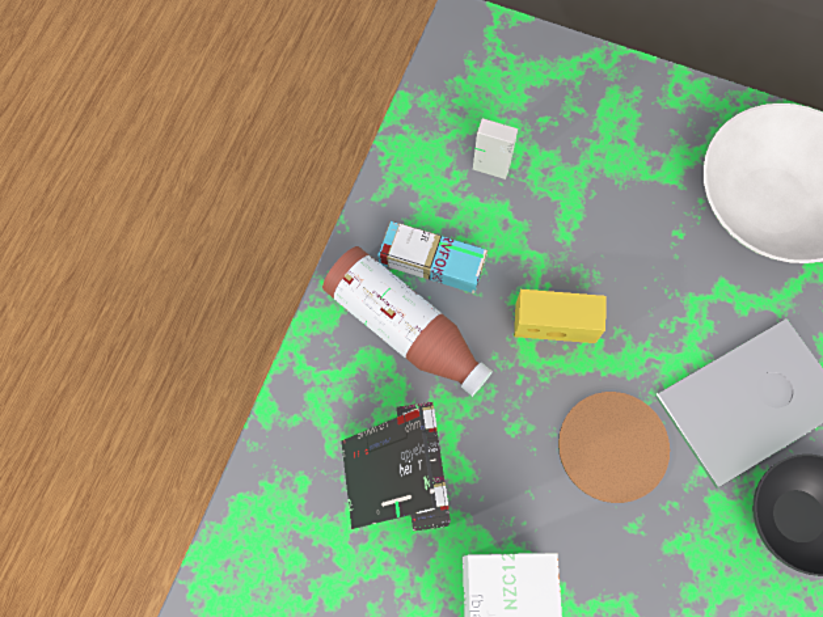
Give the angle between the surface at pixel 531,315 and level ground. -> 0°
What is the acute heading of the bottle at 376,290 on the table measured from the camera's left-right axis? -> 41°
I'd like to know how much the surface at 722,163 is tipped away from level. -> 47°
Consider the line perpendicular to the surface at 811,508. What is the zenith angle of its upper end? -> 0°
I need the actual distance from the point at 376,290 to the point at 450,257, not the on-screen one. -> 0.085 meters
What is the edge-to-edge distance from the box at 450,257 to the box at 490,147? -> 0.092 meters
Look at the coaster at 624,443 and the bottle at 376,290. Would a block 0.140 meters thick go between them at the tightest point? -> no
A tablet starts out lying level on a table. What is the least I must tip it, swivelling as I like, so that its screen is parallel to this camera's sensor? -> 17°
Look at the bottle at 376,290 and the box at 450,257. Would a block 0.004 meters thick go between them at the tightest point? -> yes
